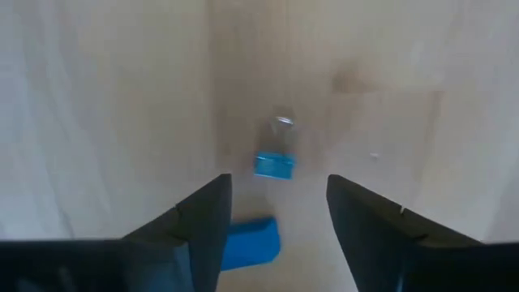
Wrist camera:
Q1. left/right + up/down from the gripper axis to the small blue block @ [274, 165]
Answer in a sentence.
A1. The lateral and vertical move bringing the gripper in line with the small blue block @ [274, 165] is 0.4 centimetres to the left and 0.8 centimetres up.

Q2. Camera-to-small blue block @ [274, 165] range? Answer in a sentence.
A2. The range from the camera to the small blue block @ [274, 165] is 11.3 centimetres.

